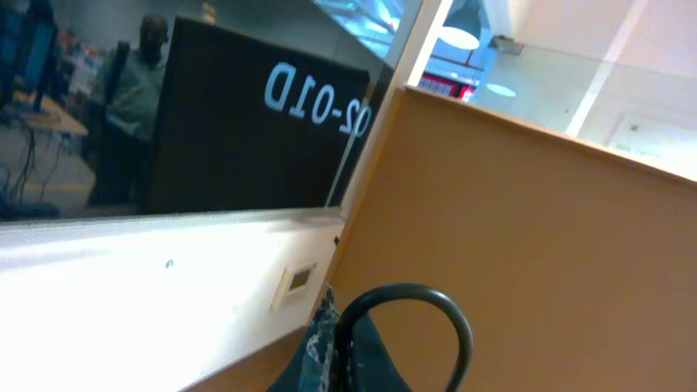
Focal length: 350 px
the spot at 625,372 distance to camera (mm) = 714
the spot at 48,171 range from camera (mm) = 422
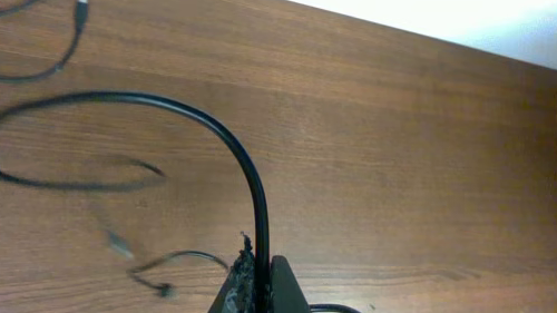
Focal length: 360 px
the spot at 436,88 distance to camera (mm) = 644
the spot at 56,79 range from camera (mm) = 397
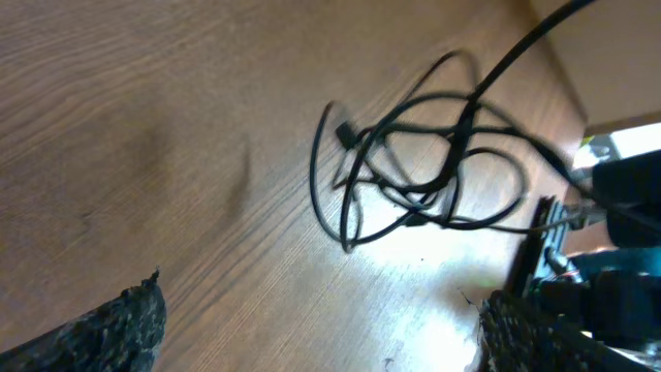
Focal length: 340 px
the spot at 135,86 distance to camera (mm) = 254
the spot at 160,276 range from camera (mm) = 243
